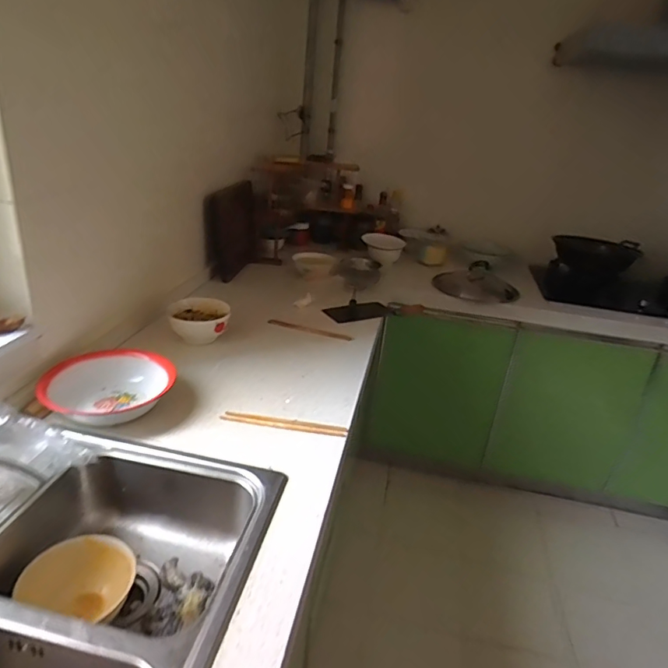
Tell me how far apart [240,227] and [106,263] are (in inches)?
18.47

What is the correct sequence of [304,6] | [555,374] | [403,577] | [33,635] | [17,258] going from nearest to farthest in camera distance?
[33,635], [17,258], [403,577], [304,6], [555,374]

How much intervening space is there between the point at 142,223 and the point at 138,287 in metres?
0.222

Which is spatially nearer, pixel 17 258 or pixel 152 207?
pixel 17 258

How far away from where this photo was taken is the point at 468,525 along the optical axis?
165.1 cm

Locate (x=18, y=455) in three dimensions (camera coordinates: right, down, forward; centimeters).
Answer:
(-45.2, 17.3, 69.7)

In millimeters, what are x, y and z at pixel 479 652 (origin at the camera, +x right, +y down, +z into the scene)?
(396, 869, 1339)

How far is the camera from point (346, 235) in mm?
2008

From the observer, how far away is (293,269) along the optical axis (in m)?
1.605

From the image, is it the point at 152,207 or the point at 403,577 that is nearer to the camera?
the point at 403,577

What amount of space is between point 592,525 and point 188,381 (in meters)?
1.462

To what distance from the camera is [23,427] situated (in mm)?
694

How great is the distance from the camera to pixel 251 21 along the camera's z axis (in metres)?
1.625

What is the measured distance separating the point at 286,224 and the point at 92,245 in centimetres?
66.7

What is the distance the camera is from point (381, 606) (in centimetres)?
138.4

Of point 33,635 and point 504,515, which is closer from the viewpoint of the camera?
point 33,635

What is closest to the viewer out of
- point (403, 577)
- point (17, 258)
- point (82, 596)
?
point (82, 596)

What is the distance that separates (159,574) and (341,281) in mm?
971

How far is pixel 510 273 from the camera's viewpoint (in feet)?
5.433

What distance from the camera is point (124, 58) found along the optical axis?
1581 mm

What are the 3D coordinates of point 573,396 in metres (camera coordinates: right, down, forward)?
(0.910, 0.239, 1.876)

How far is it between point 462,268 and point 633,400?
0.798 m

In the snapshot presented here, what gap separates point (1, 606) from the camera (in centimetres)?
57.9
